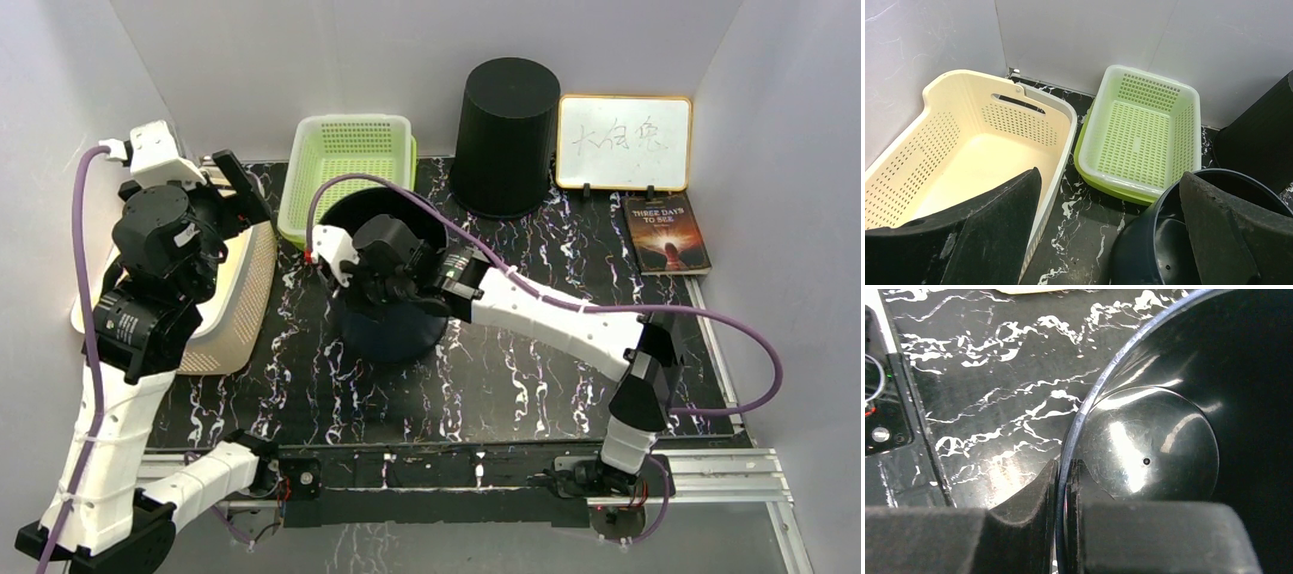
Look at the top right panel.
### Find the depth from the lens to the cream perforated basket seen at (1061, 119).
0.500 m

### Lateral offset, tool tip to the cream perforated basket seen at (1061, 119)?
0.099 m to the left

